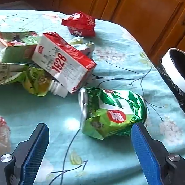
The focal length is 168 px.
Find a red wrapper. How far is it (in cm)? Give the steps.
Pixel: (79, 23)
Edges: (61, 23), (95, 25)
Span in the image = sqrt((95 - 61)**2 + (25 - 23)**2) = 34 px
Actual span ~ 7.6 cm
Distance from the camera = focal length * actual span / span in the image = 168 * 7.6 / 34 = 37.6 cm
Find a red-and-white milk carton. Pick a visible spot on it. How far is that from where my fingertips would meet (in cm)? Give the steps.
Where the fingertips would meet: at (89, 127), depth ~ 13.1 cm
Red-and-white milk carton: at (62, 61), depth ~ 23.0 cm
Ahead = object depth - fingertip depth = 23.0 - 13.1 = 9.9 cm
Right of the fingertips ~ -3.8 cm
Down from the fingertips ~ -6.6 cm
Distance = sqrt(ahead**2 + right**2 + down**2) = sqrt(9.9**2 + (-3.8)**2 + (-6.6)**2) = 12.5 cm
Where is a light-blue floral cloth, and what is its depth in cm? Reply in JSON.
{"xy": [40, 109], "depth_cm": 22.5}
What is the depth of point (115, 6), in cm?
85.4
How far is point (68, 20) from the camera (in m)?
0.355
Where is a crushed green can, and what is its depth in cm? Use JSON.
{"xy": [111, 111], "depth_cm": 20.0}
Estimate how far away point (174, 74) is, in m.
0.345
